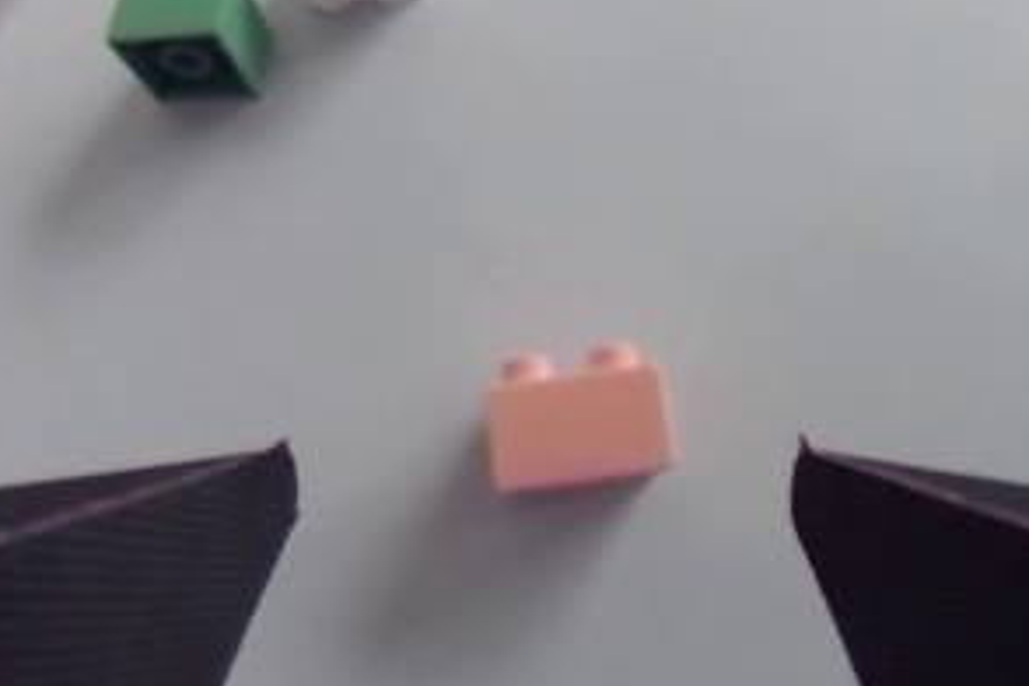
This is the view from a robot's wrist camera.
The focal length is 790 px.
1. If the orange brick seen at (579, 425) and the green brick seen at (190, 36) got mixed up and traded places, where would the orange brick seen at (579, 425) sit relative to the green brick seen at (190, 36) afterward, right or left?
Options: left | right
left
2. Leave the leftmost of the two items and take the other. Which one gets taken, the orange brick seen at (579, 425) or the green brick seen at (190, 36)?
Options: the orange brick | the green brick
the orange brick
